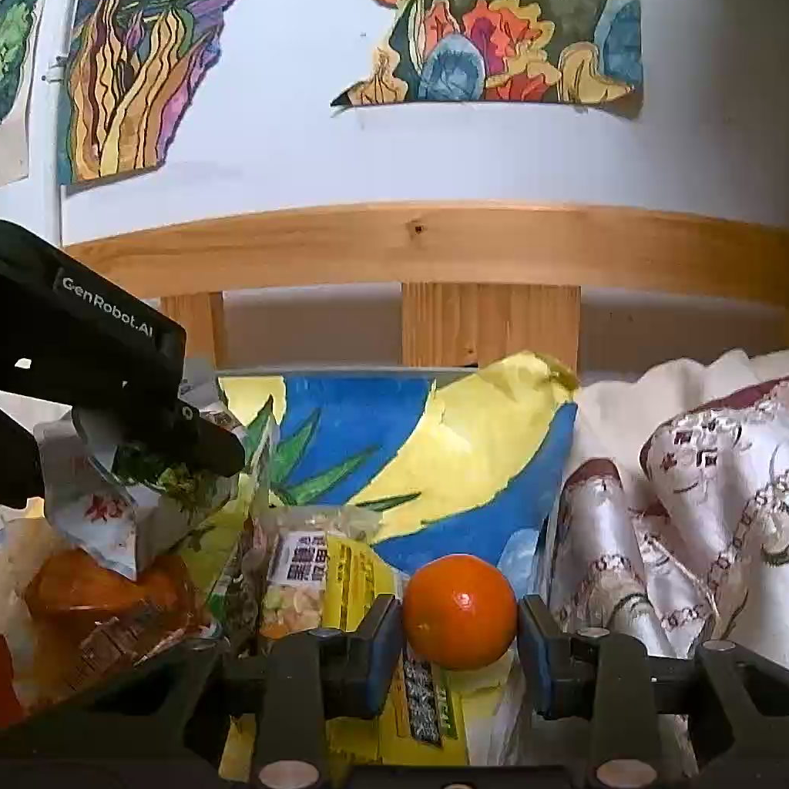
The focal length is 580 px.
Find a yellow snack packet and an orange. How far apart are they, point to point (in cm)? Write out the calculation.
Yellow snack packet: pixel (352, 578), depth ≈ 20.1 cm
Orange: pixel (459, 610), depth ≈ 13.2 cm
Offset across the image ≈ 3.8 cm
Depth offset = 20.1 − 13.2 = 6.9 cm
Distance = √(offset across the image² + depth offset²) = √(3.8² + 6.9²) = 7.9 cm
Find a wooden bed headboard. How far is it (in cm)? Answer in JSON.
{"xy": [485, 239], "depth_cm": 34.4}
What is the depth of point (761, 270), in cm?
33.4
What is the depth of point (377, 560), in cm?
21.3
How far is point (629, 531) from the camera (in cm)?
20.4
